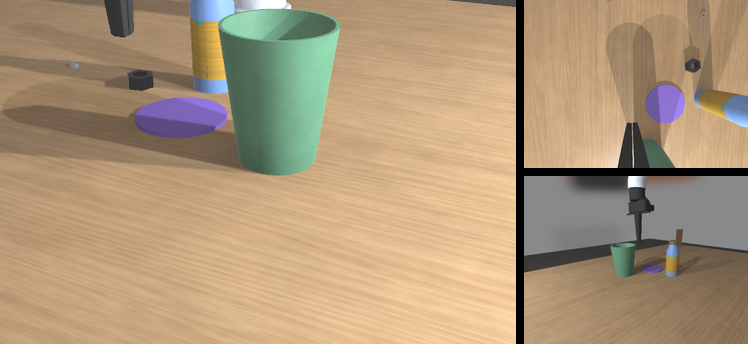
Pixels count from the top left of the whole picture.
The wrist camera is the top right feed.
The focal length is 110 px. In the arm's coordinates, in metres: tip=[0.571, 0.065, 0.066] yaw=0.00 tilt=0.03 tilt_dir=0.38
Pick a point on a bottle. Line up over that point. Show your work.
Bottle: at (725, 105)
Where the gripper would land: (630, 104)
Offset right in the image ≈ 0.145 m
Offset up in the image ≈ 0.015 m
Image right, in the arm's axes = (cos(yaw), sin(yaw)) = (cos(0.00), sin(0.00)) = (1.000, 0.000)
Image up, in the arm's axes = (-sin(yaw), cos(yaw)) = (0.000, 1.000)
Move = offset right * image right + offset up * image up = 0.145 * (1.000, 0.000) + 0.015 * (0.000, 1.000) = (0.145, 0.015) m
Goal = tip + move = (0.571, 0.065) + (0.145, 0.015) = (0.716, 0.080) m
Distance to move = sqrt(0.145^2 + 0.015^2) = 0.146 m
Lined up already (within 0.02 m)? 0.146 >= 0.02, so no
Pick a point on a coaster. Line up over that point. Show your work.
Coaster: at (665, 103)
Where the gripper would land: (630, 104)
Offset right in the image ≈ 0.077 m
Offset up in the image ≈ -0.001 m
Image right, in the arm's axes = (cos(yaw), sin(yaw)) = (cos(0.00), sin(0.00)) = (1.000, 0.000)
Image up, in the arm's axes = (-sin(yaw), cos(yaw)) = (0.000, 1.000)
Move = offset right * image right + offset up * image up = 0.077 * (1.000, 0.000) + (-0.001) * (0.000, 1.000) = (0.077, -0.001) m
Goal = tip + move = (0.571, 0.065) + (0.077, -0.001) = (0.648, 0.064) m
Distance to move = sqrt(0.077^2 + (-0.001)^2) = 0.077 m
Lined up already (within 0.02 m)? 0.077 >= 0.02, so no
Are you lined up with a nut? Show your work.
Nut: at (695, 64)
Where the gripper would land: (630, 104)
Offset right in the image ≈ 0.143 m
Offset up in the image ≈ 0.084 m
Image right, in the arm's axes = (cos(yaw), sin(yaw)) = (cos(0.00), sin(0.00)) = (1.000, 0.000)
Image up, in the arm's axes = (-sin(yaw), cos(yaw)) = (0.000, 1.000)
Move = offset right * image right + offset up * image up = 0.143 * (1.000, 0.000) + 0.084 * (0.000, 1.000) = (0.143, 0.084) m
Goal = tip + move = (0.571, 0.065) + (0.143, 0.084) = (0.714, 0.149) m
Distance to move = sqrt(0.143^2 + 0.084^2) = 0.166 m
Lined up (within 0.02 m)? 0.166 >= 0.02, so no
